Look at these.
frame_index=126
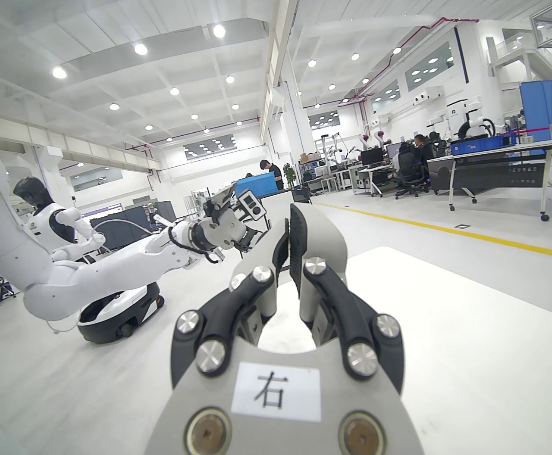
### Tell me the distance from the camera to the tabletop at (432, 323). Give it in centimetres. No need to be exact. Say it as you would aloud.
Thirty-four centimetres.

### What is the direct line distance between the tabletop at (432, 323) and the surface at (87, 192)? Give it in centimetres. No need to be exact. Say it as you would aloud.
Eight hundred forty-one centimetres.

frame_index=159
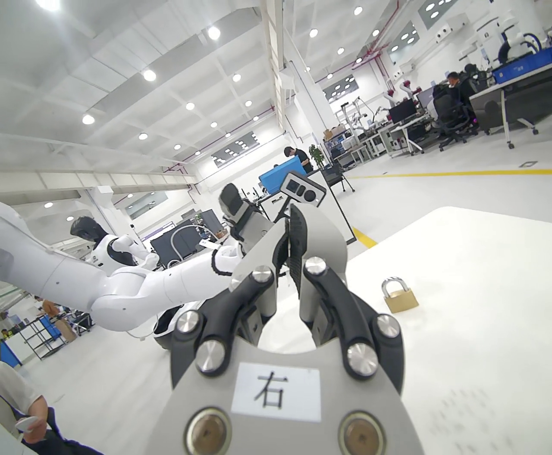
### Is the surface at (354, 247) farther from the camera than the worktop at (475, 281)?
Yes.

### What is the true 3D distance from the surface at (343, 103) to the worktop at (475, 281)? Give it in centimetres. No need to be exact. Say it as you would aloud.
Seven hundred thirteen centimetres.

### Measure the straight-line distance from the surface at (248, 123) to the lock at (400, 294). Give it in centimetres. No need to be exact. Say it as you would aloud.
Six hundred ninety-four centimetres.

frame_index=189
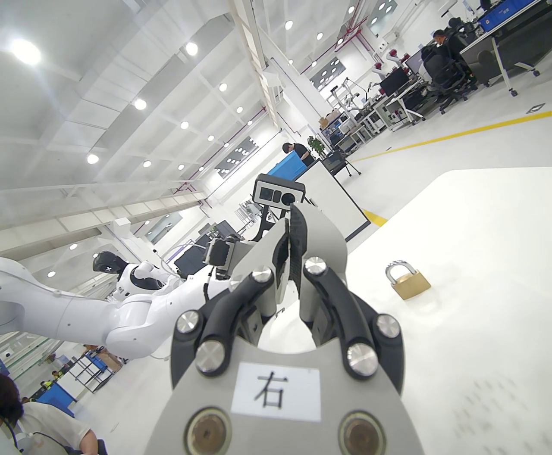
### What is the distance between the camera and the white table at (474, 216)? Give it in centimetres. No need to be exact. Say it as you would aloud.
Thirty-one centimetres.

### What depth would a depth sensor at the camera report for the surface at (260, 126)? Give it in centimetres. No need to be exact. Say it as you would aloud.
Six hundred forty-two centimetres.

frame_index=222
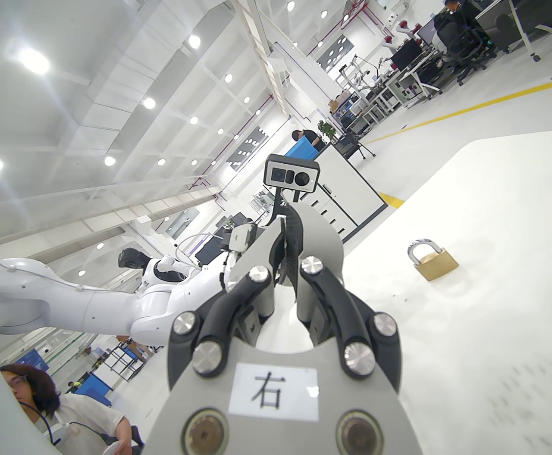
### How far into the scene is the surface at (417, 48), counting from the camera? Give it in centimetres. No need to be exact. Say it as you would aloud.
Three hundred seventy-one centimetres.

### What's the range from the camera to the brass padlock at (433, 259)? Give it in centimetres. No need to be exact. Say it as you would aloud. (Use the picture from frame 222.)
Twenty-six centimetres.

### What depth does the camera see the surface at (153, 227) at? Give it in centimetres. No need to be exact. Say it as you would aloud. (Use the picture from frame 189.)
Six hundred centimetres.

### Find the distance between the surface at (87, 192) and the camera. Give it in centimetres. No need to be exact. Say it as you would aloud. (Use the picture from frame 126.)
Five hundred eighty-seven centimetres.

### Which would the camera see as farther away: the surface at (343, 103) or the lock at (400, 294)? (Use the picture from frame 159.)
The surface at (343, 103).

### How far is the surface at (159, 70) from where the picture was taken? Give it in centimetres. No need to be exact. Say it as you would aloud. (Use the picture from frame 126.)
Three hundred sixty-three centimetres.

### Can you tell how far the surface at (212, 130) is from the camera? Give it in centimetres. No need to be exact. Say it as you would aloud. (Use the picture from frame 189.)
Five hundred sixty-eight centimetres.

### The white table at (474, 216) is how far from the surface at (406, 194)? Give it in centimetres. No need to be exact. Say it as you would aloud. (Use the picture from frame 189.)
Two hundred thirteen centimetres.

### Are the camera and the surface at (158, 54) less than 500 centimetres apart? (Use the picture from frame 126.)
Yes.

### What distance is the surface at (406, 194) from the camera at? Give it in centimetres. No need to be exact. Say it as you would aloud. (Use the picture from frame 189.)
Two hundred fifteen centimetres.

